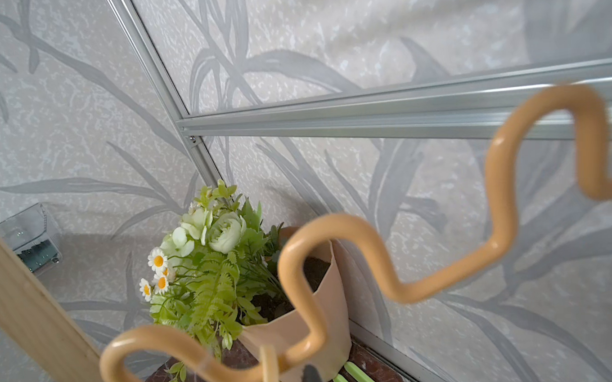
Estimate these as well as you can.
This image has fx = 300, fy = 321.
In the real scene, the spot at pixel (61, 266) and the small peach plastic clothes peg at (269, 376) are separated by 25.8 inches, point to point.
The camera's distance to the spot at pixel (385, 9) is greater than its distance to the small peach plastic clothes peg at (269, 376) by 6.6 inches.
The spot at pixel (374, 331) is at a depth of 21.3 inches.
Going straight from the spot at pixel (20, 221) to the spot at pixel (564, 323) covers 29.7 inches.
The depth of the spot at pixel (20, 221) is 19.0 inches.
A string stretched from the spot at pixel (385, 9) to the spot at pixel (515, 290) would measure 10.1 inches.
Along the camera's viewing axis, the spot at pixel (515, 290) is 11.8 inches out.
